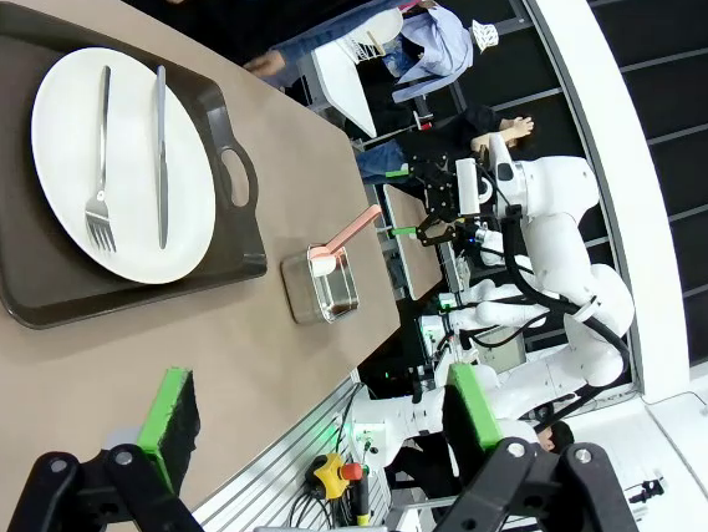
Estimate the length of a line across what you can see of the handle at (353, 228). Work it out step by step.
Real size ≈ 10.7 cm
Opposite edges: (328, 249), (379, 207)
Apparent size = √((379 − 328)² + (249 − 207)²) = 66 px
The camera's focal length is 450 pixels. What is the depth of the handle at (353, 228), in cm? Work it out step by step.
Distance = focal length × real size / apparent size = 450 × 10.7 / 66 = 73.0 cm
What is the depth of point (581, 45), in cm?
379.4
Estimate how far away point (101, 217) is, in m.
0.379
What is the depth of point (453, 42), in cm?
283.8
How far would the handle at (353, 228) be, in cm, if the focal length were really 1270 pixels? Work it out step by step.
Distance = focal length × real size / apparent size = 1270 × 10.7 / 66 = 205.9 cm
